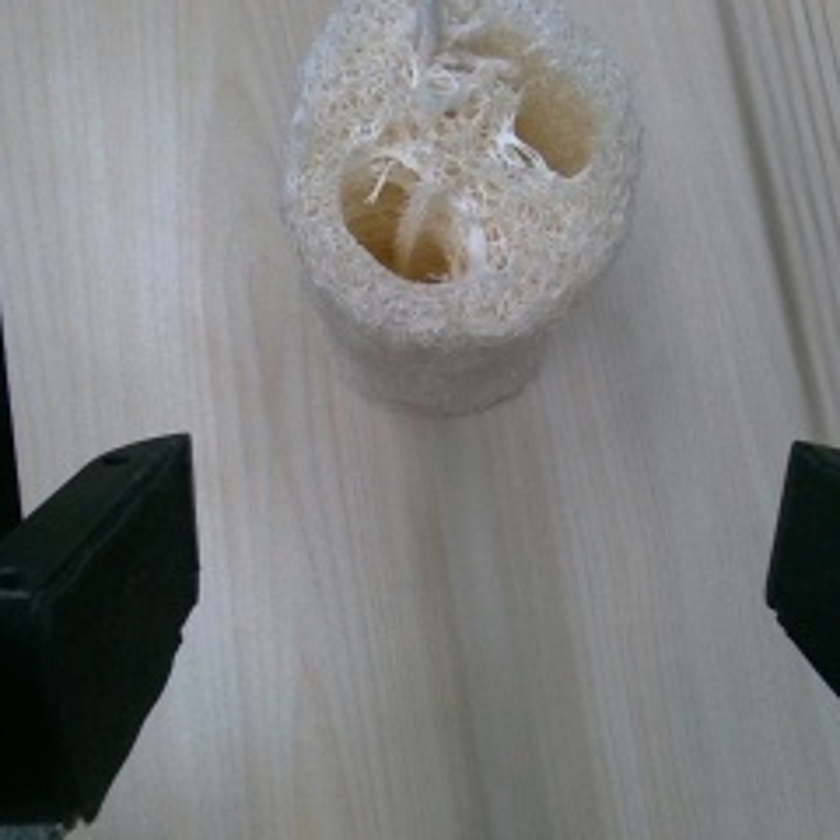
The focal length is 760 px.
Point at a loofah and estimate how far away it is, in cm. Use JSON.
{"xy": [463, 194], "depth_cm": 12.6}
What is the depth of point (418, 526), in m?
0.20
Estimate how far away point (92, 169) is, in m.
0.21
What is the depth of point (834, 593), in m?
0.08
